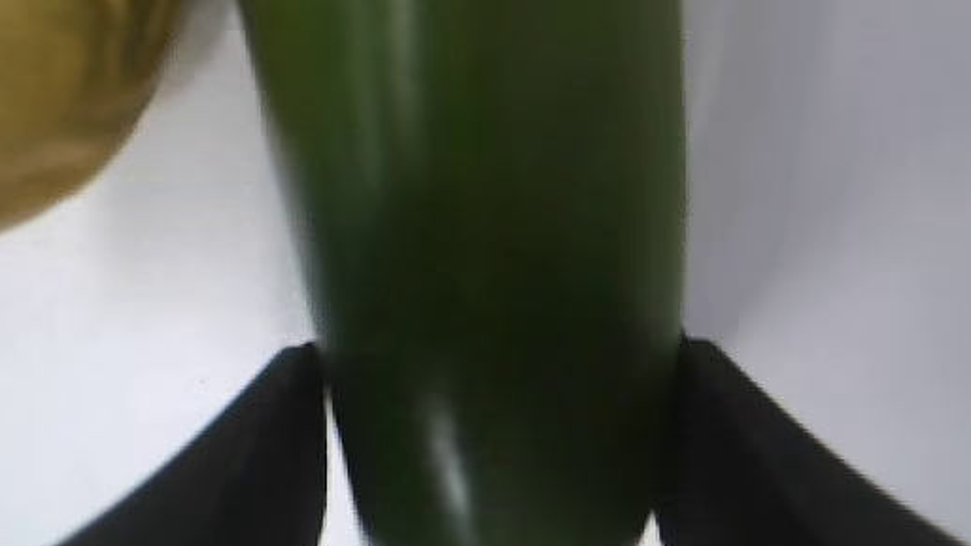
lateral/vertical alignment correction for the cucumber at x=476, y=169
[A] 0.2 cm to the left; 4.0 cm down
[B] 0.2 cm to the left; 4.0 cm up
B
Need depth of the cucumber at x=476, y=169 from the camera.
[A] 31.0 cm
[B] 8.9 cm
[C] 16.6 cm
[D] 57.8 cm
B
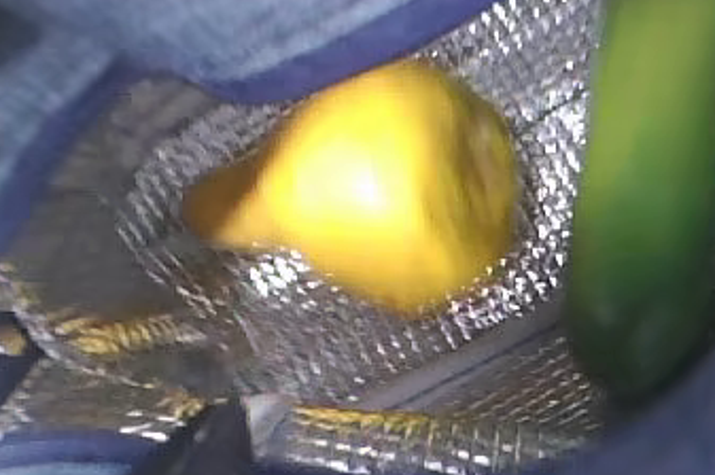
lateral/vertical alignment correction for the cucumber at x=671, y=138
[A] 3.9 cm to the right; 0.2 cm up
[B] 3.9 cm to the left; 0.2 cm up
A
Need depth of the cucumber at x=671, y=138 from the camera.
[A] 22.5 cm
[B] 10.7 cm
A
